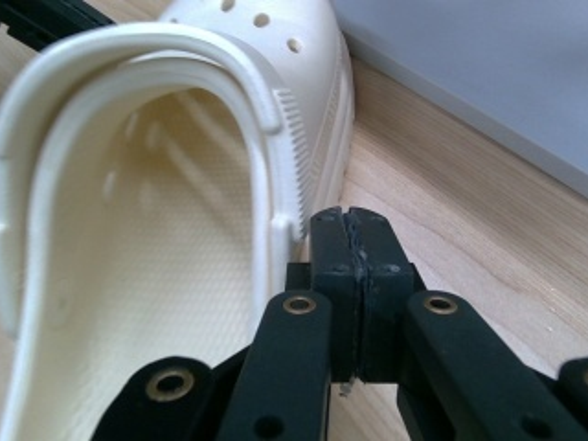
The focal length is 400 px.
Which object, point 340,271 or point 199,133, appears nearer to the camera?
point 340,271

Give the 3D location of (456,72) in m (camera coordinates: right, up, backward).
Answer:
(0.083, 0.075, -0.198)

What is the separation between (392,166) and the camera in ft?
0.63

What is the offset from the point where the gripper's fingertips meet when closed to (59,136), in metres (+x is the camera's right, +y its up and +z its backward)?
(-0.088, 0.033, -0.018)

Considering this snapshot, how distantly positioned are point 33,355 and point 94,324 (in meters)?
0.03

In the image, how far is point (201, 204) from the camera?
7.85 inches

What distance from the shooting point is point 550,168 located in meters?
0.17

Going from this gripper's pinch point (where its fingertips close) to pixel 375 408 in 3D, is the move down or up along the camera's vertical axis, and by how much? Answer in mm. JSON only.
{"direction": "down", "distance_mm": 63}

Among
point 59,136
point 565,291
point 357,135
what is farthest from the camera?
point 357,135

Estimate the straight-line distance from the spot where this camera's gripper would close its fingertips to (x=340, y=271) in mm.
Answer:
32

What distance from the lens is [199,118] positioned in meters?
0.20

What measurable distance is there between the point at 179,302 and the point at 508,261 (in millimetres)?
142

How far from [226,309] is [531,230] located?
13.5cm

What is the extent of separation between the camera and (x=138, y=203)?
7.73 inches

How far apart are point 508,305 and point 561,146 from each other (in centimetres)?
7.6

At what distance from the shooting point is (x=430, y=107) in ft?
0.67

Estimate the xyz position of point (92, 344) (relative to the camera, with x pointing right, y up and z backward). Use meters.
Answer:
(-0.085, -0.053, -0.174)

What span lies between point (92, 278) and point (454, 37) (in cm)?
21.6

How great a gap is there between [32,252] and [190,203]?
7.0 cm

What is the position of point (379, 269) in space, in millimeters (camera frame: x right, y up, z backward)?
(17, -10, -79)

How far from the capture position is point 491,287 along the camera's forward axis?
157 mm

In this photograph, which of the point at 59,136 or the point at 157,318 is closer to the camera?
the point at 59,136

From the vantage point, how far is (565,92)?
0.592 ft

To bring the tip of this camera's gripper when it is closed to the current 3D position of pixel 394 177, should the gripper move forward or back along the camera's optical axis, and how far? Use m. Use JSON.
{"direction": "forward", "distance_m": 0.077}

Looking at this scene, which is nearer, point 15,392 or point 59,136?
point 59,136

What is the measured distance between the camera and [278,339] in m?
0.06

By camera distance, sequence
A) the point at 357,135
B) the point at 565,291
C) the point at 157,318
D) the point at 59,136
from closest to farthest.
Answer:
the point at 59,136 < the point at 565,291 < the point at 157,318 < the point at 357,135
